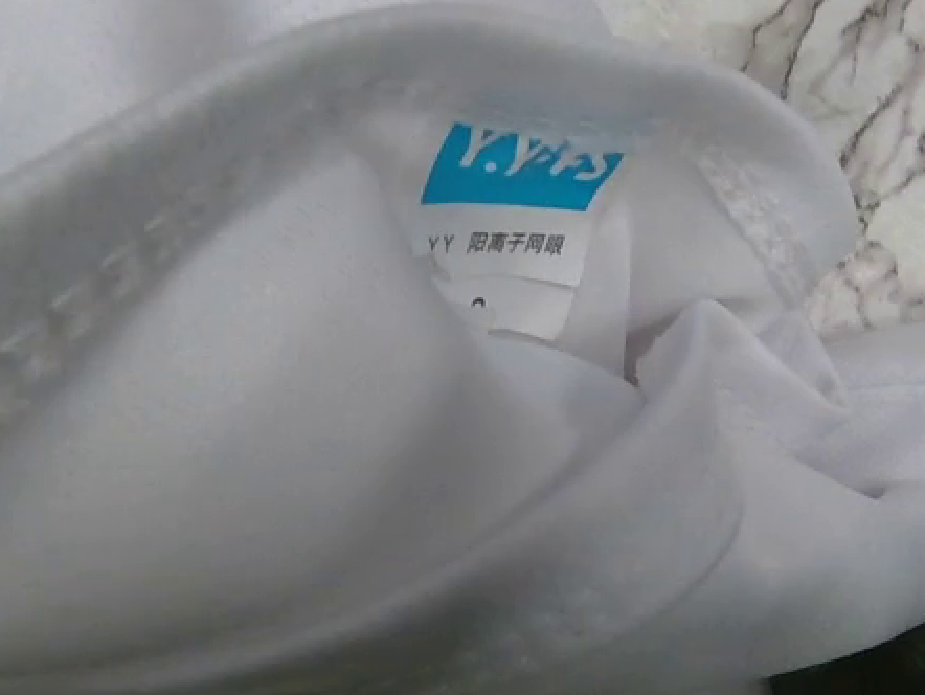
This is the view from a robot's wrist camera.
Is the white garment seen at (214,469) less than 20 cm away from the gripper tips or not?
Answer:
Yes.
